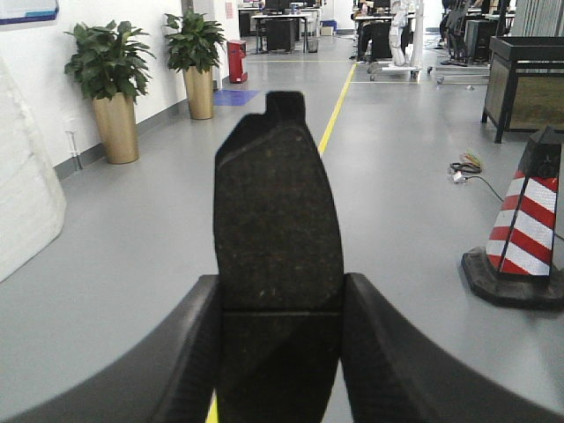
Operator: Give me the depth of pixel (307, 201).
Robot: Pixel (307, 201) sits about 11.8 cm away.
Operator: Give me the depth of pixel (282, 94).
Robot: Pixel (282, 94) sits about 12.1 cm away.
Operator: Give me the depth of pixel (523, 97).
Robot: Pixel (523, 97) sits about 337.5 cm away.
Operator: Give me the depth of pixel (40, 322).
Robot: Pixel (40, 322) sits about 171.7 cm away.
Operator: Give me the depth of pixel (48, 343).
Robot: Pixel (48, 343) sits about 160.7 cm away.
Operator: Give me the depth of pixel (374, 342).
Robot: Pixel (374, 342) sits about 9.1 cm away.
